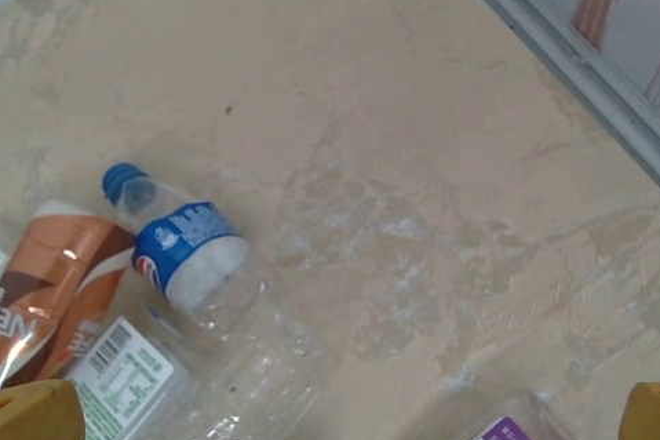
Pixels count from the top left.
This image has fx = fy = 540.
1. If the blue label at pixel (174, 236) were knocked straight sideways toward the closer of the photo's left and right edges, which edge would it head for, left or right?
Left
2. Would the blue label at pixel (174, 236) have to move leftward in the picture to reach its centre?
No
